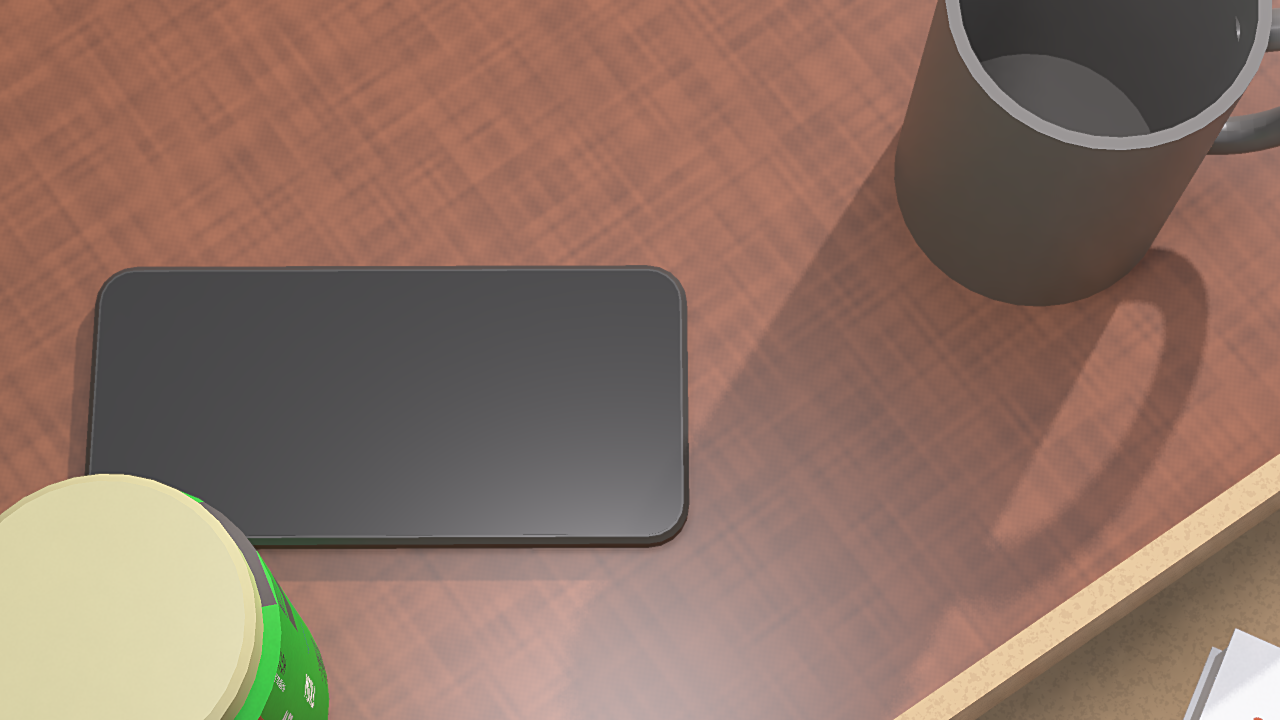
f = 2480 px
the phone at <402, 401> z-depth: 63.5 centimetres
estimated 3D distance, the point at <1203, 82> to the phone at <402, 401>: 21.5 centimetres
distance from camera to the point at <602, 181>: 66.1 centimetres
